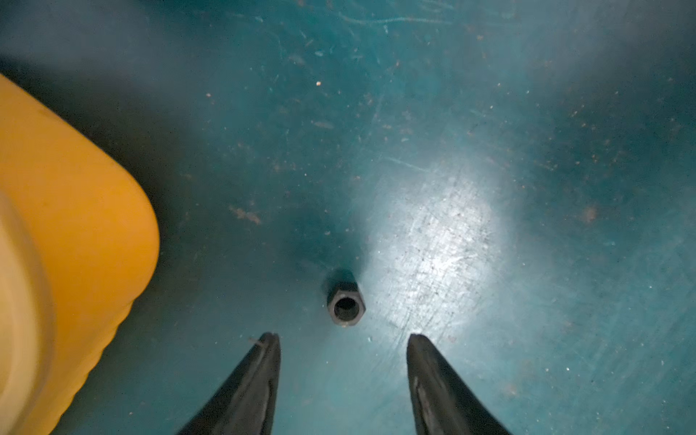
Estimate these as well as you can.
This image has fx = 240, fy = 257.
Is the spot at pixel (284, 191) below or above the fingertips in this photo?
Above.
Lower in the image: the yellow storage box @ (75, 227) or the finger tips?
The finger tips.
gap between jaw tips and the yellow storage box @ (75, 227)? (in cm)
About 9.8 cm.
